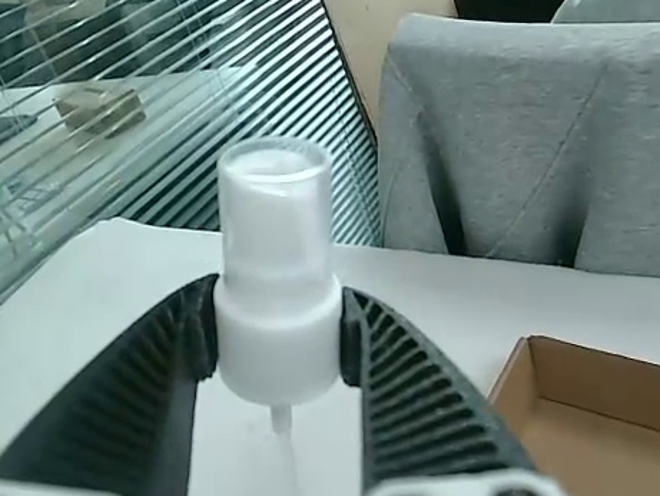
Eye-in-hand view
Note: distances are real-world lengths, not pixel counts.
the point at x=639, y=53 / the point at x=571, y=320 distance: 7.9 in
the point at x=106, y=40 to the point at x=33, y=105 straight line: 5.8 in
Distance (the point at x=169, y=336, the point at x=400, y=364): 1.6 in
farther item, the point at x=480, y=490 vs the point at x=400, y=364: the point at x=400, y=364
more remote of the point at x=106, y=40 and the point at x=571, y=320: the point at x=106, y=40
